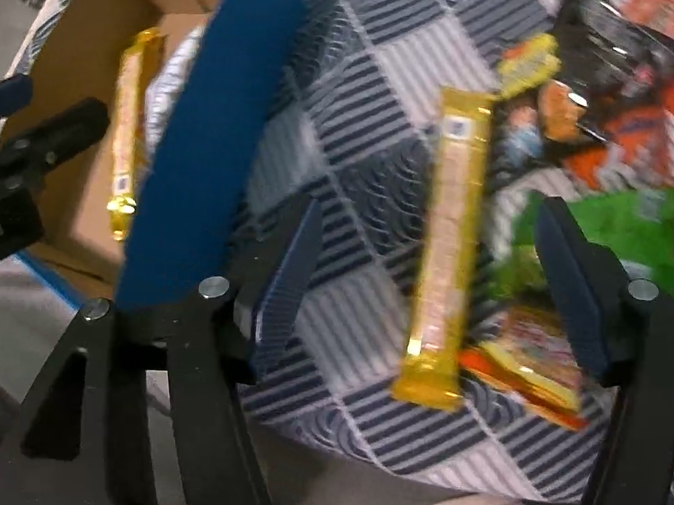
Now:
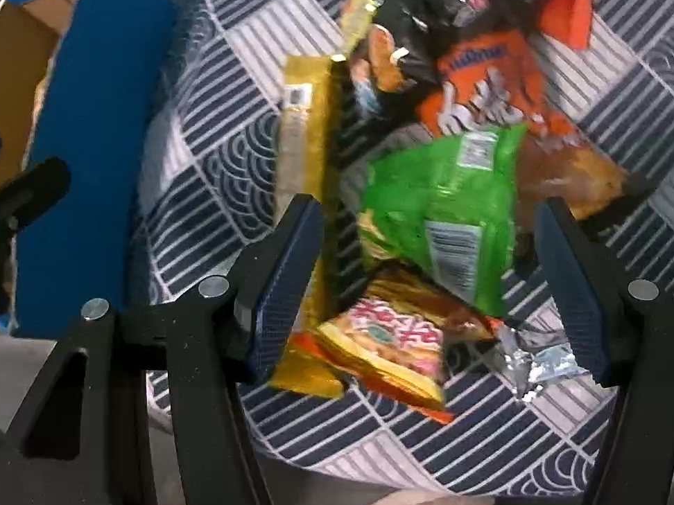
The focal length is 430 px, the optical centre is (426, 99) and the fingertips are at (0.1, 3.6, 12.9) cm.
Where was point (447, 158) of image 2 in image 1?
[626, 209]
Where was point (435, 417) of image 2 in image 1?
[572, 427]
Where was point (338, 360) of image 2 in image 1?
[497, 375]
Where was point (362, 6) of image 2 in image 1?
[539, 59]
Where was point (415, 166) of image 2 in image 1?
[597, 213]
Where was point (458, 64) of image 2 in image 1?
[625, 129]
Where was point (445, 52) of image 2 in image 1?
[613, 116]
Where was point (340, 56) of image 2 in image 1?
[494, 96]
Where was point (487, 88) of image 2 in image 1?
[645, 152]
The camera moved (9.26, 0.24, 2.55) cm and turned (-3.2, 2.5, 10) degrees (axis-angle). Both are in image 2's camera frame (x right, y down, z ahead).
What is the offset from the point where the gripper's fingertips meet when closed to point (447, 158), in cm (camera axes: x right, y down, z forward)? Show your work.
Match in image 1: (626, 209)
Lens distortion: too large to triangulate
Depth ~ 17.8 cm
Right of the camera = (x - centre x) * depth / focal length = (447 - 426) * 17.8 / 430 = 0.9 cm
Down from the camera = (y - centre y) * depth / focal length = (158 - 99) * 17.8 / 430 = 2.4 cm
Offset = (right, down, depth) - fingertips = (0.9, 2.4, 17.8) - (0.1, 3.6, 12.9) = (0.8, -1.2, 4.9) cm
Would closing now pinch that exact spot? no
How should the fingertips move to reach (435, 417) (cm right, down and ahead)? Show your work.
Match in image 1: (572, 427)
Lens distortion: too large to triangulate
Depth ~ 15.6 cm
Right of the camera ~ 0.4 cm
Down from the camera ~ 14.5 cm
Offset = (right, down, depth) - fingertips = (0.4, 14.5, 15.6) - (0.1, 3.6, 12.9) = (0.3, 10.9, 2.7) cm
Would closing now pinch that exact spot? no
